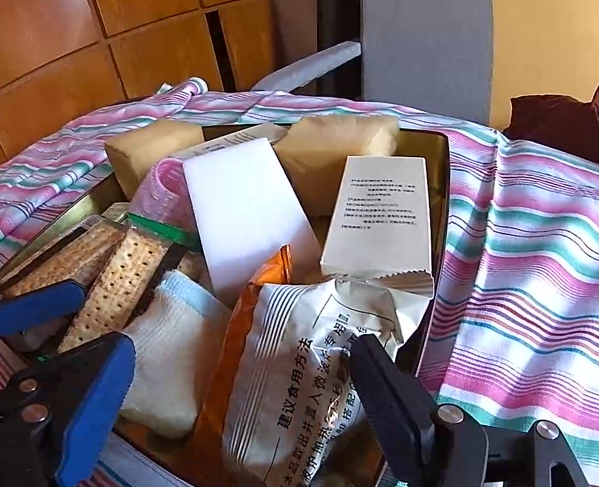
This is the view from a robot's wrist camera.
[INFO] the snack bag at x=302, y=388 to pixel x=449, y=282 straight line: 15 cm.
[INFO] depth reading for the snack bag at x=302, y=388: 12 cm.
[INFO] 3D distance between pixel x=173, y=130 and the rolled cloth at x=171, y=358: 21 cm.
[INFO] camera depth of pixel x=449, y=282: 22 cm.
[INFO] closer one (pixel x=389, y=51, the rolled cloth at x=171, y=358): The rolled cloth at x=171, y=358.
